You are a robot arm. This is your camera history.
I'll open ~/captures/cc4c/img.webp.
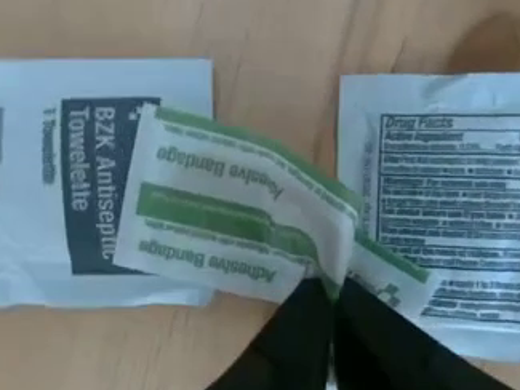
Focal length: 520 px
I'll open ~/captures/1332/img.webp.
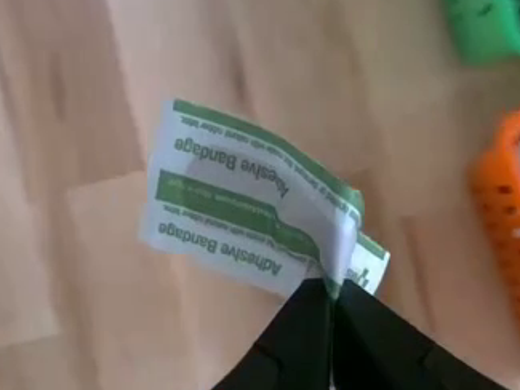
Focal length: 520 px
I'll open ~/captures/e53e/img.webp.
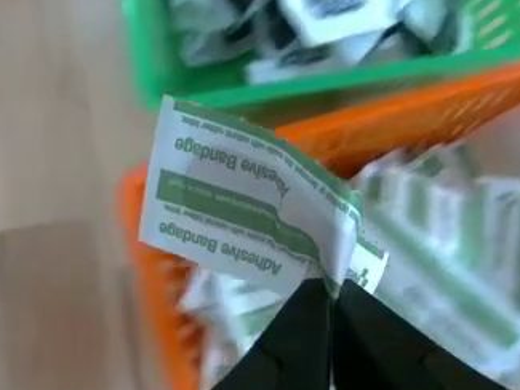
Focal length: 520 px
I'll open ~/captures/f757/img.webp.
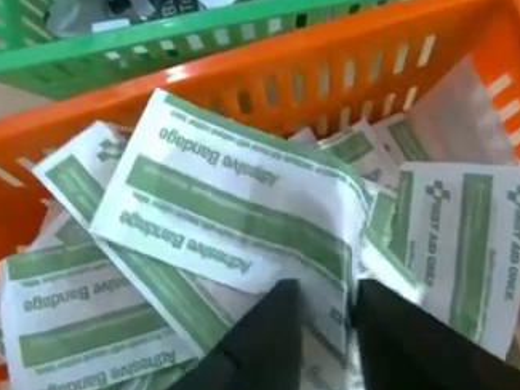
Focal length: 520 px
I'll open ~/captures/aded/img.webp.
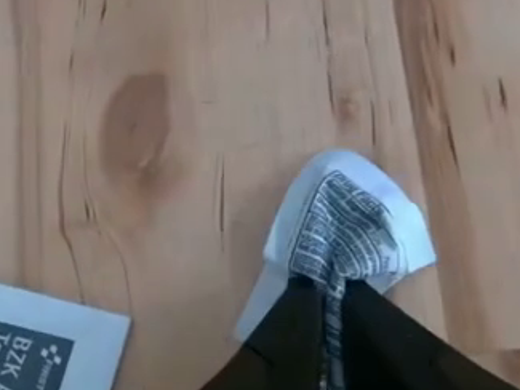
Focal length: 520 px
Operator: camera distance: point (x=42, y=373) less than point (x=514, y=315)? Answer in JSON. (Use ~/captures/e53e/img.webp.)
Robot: {"result": false}
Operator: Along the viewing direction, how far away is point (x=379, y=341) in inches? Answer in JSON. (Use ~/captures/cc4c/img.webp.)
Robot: {"result_in": 2.9}
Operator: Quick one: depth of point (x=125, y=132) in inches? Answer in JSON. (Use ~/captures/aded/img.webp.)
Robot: {"result_in": 3.8}
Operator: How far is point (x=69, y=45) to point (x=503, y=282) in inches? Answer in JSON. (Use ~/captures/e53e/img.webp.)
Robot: {"result_in": 7.3}
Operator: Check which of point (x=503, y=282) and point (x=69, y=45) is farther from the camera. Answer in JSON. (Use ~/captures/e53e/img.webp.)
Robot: {"result": "point (x=69, y=45)"}
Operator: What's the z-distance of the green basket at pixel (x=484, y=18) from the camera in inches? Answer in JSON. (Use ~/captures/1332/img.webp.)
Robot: {"result_in": 6.3}
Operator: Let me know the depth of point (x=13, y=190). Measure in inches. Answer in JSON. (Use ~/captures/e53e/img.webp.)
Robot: {"result_in": 7.9}
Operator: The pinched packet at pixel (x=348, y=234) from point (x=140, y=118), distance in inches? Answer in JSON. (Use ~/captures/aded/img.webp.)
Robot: {"result_in": 1.7}
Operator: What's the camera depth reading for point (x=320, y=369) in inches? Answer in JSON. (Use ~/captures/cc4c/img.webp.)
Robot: {"result_in": 2.7}
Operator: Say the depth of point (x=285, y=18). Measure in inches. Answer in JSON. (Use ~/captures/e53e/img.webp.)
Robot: {"result_in": 7.6}
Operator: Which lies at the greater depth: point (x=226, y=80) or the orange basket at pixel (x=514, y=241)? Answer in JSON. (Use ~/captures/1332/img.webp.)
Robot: {"result": "point (x=226, y=80)"}
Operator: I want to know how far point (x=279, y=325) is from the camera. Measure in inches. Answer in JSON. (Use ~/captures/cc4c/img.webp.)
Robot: {"result_in": 3.2}
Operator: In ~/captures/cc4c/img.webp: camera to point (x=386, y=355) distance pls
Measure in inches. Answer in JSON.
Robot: {"result_in": 2.7}
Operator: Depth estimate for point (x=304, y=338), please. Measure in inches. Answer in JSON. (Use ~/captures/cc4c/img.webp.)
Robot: {"result_in": 3.0}
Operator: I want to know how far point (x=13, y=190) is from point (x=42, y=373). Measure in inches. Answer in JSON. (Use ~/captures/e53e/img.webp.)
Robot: {"result_in": 2.7}
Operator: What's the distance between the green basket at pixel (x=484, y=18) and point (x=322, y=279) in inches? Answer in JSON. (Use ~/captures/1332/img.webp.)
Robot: {"result_in": 4.3}
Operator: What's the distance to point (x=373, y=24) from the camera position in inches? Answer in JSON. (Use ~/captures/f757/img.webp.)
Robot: {"result_in": 4.6}
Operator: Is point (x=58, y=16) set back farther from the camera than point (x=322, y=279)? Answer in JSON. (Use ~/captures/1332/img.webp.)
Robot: {"result": true}
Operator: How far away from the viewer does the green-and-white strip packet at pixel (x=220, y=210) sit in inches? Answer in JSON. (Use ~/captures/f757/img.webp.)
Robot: {"result_in": 4.7}
